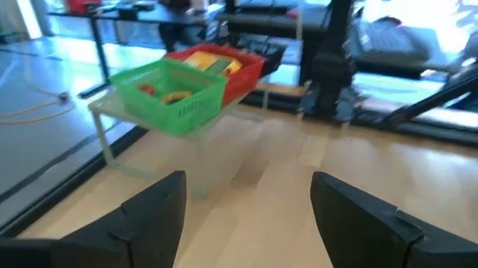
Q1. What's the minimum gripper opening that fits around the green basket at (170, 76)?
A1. 17.4 centimeters

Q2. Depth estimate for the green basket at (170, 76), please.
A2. 49.2 centimeters

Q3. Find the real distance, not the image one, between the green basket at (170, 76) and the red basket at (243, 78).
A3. 12.5 centimeters

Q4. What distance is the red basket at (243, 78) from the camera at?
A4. 47.2 centimeters

